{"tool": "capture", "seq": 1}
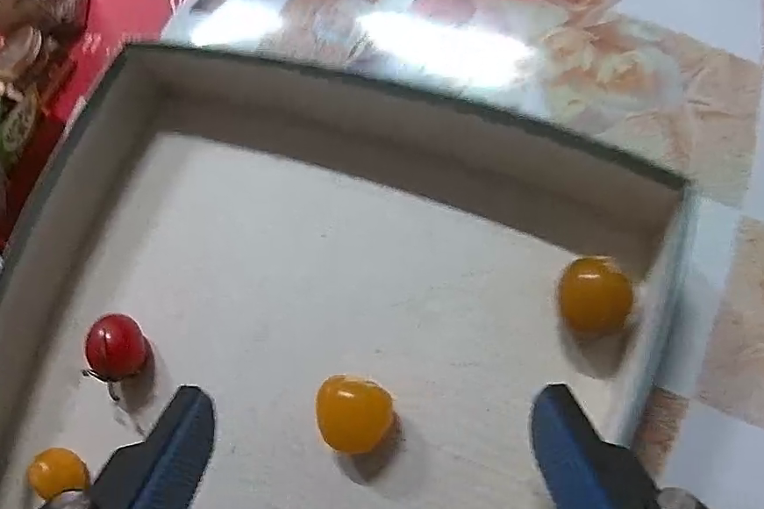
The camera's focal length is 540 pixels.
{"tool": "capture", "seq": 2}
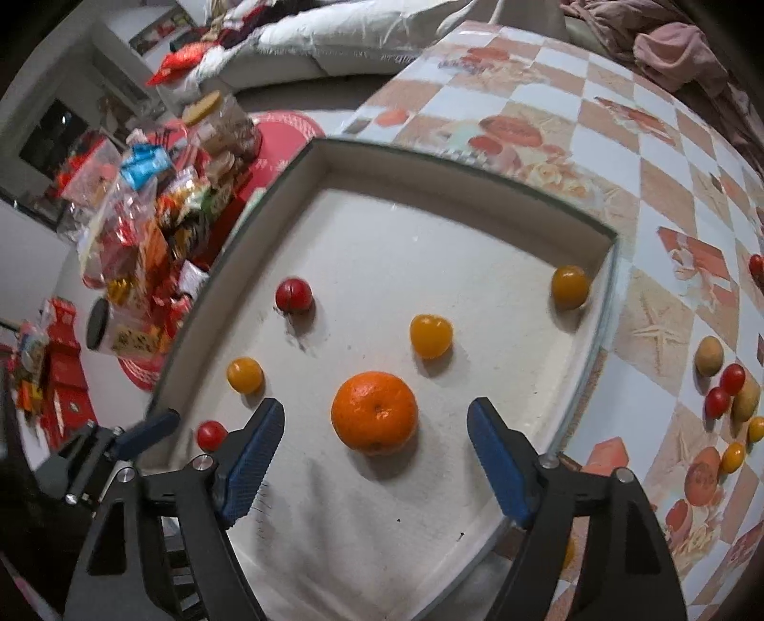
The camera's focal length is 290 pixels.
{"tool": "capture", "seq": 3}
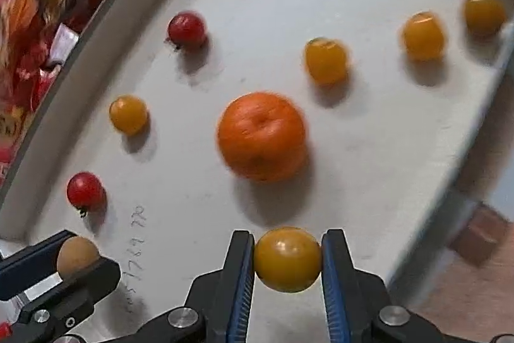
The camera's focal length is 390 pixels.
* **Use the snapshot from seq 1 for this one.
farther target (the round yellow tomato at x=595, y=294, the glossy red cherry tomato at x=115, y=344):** The glossy red cherry tomato
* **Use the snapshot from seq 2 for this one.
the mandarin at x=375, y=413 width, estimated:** 3.8 centimeters
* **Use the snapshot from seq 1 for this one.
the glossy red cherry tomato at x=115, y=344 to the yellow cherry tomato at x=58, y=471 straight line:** 5.4 centimeters
